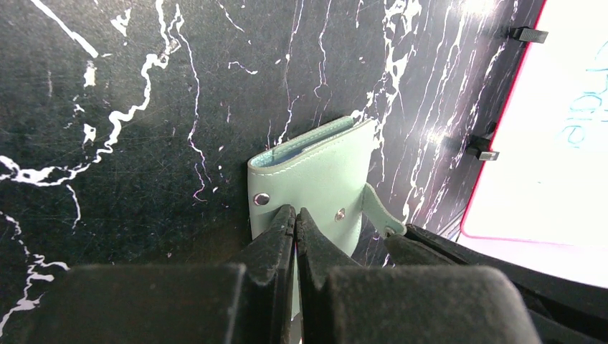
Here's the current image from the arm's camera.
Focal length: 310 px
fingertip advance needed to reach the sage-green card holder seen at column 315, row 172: 15 millimeters
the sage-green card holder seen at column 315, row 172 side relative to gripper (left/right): Right
